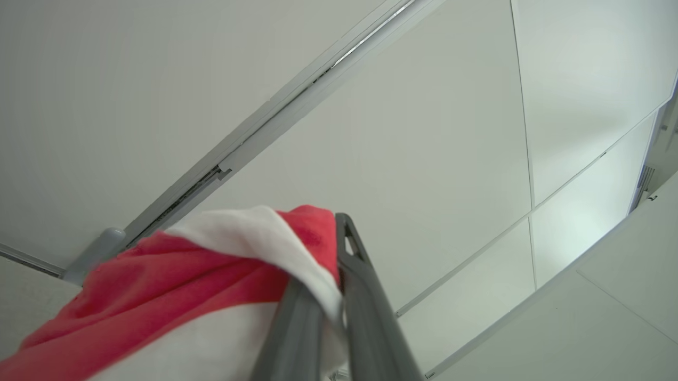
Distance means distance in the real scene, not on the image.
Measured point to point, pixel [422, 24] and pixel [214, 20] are 0.403m apart.
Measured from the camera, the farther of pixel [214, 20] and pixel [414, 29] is pixel [414, 29].
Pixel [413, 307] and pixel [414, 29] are 1.009m apart.
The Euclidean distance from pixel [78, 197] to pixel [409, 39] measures 0.726m.
